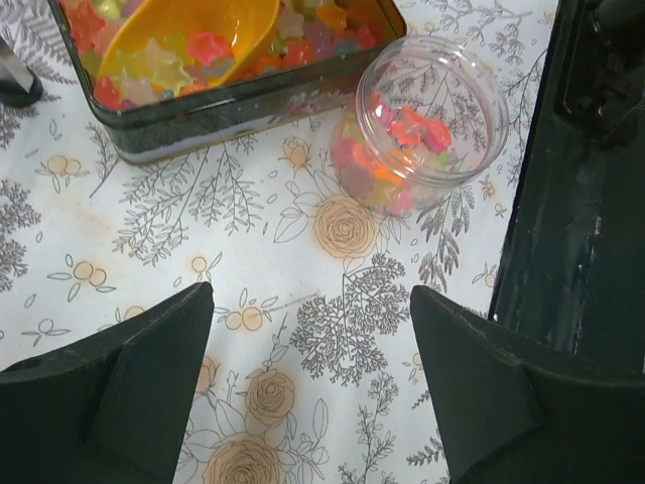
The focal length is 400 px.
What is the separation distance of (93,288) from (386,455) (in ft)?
0.600

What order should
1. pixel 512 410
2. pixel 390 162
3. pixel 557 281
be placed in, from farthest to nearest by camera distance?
1. pixel 557 281
2. pixel 390 162
3. pixel 512 410

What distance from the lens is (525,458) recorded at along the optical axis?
0.230 feet

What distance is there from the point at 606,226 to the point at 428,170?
0.186m

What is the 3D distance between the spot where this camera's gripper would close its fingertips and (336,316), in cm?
8.5

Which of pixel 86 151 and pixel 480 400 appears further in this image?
pixel 86 151

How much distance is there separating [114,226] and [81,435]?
0.546ft

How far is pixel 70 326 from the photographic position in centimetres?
19.8

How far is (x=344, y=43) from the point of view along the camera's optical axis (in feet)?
0.812

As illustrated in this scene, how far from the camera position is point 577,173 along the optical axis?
0.297 metres

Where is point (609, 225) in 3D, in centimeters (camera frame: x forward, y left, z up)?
(29.2, -22.0, 1.5)

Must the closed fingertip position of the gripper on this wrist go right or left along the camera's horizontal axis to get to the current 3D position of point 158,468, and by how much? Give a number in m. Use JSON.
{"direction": "left", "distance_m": 0.039}

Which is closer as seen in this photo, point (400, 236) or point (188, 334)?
point (188, 334)

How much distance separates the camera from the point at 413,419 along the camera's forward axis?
228 millimetres

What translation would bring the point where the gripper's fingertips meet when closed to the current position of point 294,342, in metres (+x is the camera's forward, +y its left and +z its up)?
(0.073, 0.010, -0.036)

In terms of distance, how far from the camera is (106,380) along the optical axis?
2.98 inches

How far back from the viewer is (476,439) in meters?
0.091

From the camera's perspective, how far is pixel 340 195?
0.812 feet

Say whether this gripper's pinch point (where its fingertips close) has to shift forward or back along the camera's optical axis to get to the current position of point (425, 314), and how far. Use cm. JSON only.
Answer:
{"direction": "back", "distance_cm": 1.8}

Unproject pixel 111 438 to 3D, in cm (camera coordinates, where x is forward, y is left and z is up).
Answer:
(7.8, 4.0, -3.8)

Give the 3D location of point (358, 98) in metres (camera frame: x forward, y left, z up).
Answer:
(0.207, -0.023, 0.077)

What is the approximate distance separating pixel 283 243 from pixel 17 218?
14.0 centimetres

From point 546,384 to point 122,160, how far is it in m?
0.226

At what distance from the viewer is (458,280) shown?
253 millimetres

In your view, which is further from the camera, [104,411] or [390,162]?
[390,162]

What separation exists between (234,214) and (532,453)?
7.50 inches

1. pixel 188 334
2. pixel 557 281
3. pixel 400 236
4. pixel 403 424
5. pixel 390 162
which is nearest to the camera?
pixel 188 334
